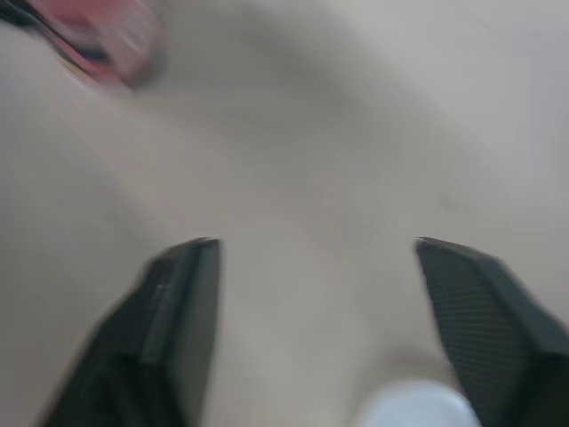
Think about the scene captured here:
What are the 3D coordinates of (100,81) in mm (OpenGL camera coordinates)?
(-117, 84, -215)

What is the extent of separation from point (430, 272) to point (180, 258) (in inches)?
2.60

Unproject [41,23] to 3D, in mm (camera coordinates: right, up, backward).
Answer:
(-123, 96, -172)

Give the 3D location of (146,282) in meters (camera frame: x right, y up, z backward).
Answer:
(-0.028, -0.013, -0.068)

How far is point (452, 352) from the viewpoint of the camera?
0.081 meters

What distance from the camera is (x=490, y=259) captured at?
0.250 feet

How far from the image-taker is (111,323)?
2.34 inches

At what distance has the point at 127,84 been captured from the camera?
0.215 metres

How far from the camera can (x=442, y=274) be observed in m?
0.088

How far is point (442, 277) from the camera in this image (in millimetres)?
88

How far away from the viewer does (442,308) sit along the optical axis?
87 mm

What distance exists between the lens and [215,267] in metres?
0.089

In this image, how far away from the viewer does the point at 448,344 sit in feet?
0.274
